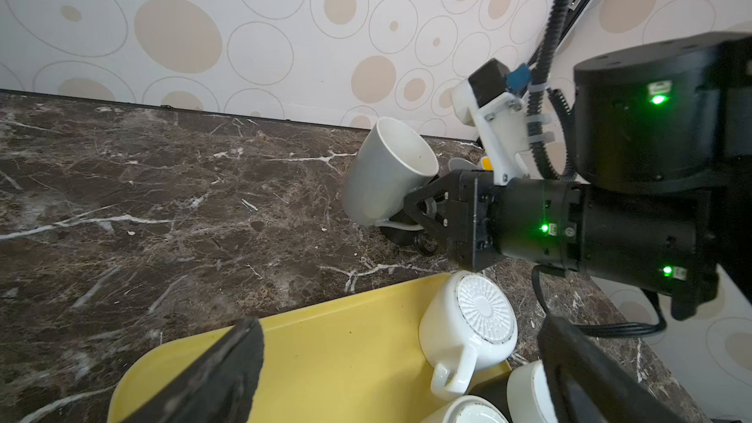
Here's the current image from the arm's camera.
(1) What horizontal direction, left or right, takes the plain white mug at [469, 412] to the yellow tray at [348, 371] in this picture?
Solution: left
(2) Tell me if the gripper is on the right or left side of the handle at [446, 389] as shown in the photo.
Solution: left
